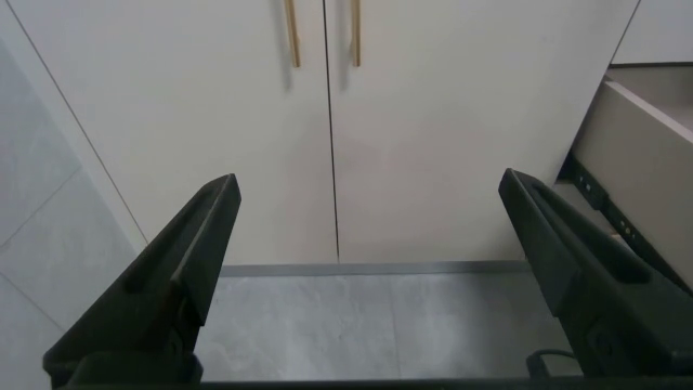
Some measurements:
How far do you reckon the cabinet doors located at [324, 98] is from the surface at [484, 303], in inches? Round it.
26 inches
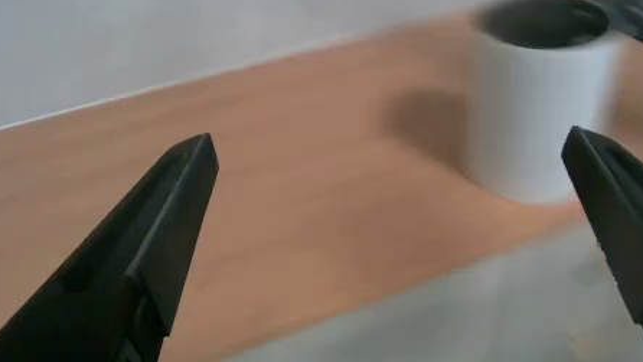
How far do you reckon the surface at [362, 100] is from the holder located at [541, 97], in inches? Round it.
14 inches
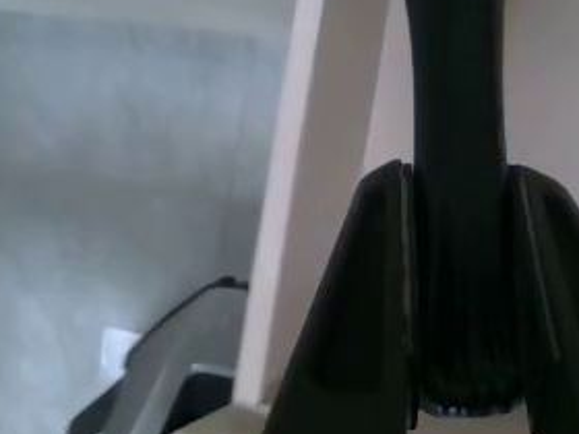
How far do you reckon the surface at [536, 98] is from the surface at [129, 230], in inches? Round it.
31 inches
